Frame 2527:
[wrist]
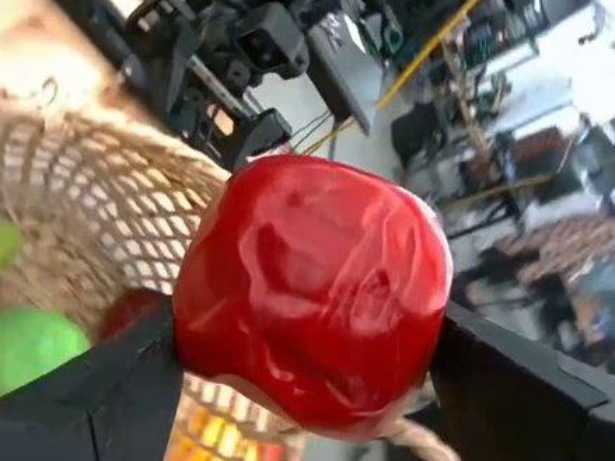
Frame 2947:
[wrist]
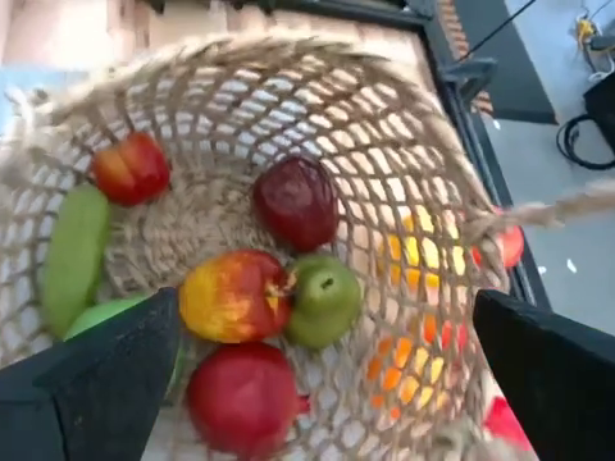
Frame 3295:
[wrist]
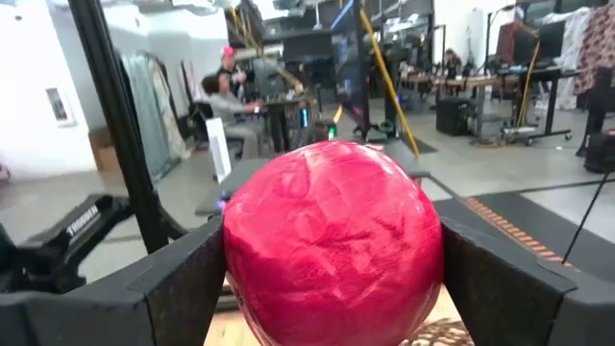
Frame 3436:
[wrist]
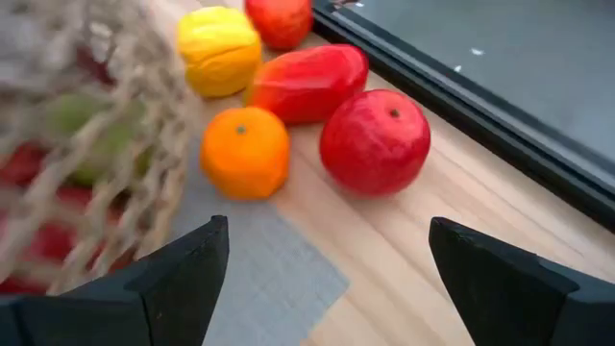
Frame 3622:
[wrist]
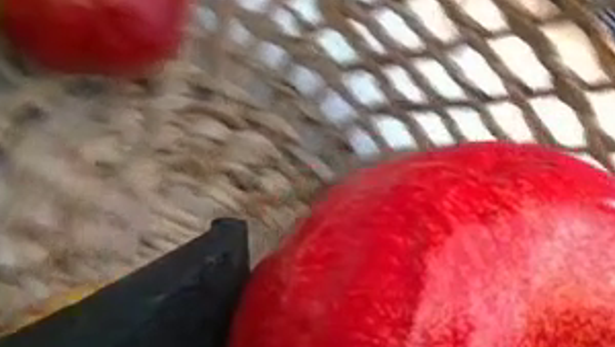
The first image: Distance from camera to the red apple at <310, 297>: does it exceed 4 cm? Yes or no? yes
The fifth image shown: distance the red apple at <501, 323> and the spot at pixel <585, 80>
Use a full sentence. The segment joining the red apple at <501, 323> and the spot at pixel <585, 80> has a length of 17 cm.
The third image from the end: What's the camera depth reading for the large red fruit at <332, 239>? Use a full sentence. Along the camera's viewing axis, the large red fruit at <332, 239> is 8 cm out.
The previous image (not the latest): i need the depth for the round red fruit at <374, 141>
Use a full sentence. In camera coordinates, the round red fruit at <374, 141> has a depth of 21 cm.
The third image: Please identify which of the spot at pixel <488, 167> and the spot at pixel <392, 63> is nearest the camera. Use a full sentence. Out of the spot at pixel <488, 167> and the spot at pixel <392, 63>, closest to the camera is the spot at pixel <392, 63>.
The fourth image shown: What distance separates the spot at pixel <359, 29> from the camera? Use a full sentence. The camera sees the spot at pixel <359, 29> at a depth of 38 cm.
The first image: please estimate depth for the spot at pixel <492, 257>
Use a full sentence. The range from the camera to the spot at pixel <492, 257> is 441 cm.
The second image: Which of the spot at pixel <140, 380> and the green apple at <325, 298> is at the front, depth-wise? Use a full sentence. Checking the spot at pixel <140, 380> against the green apple at <325, 298>, the one with less depth is the spot at pixel <140, 380>.
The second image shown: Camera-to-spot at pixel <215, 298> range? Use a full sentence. The spot at pixel <215, 298> sits 28 cm from the camera.
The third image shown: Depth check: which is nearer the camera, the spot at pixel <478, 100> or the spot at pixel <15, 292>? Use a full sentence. For the spot at pixel <478, 100> versus the spot at pixel <15, 292>, closer to the camera is the spot at pixel <15, 292>.
